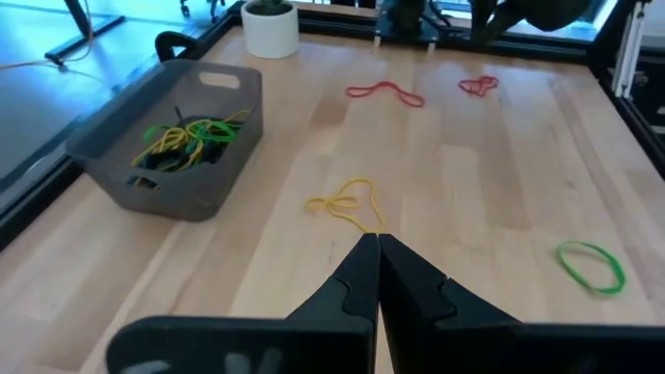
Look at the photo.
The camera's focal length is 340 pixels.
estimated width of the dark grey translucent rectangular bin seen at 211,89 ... 8.7 inches
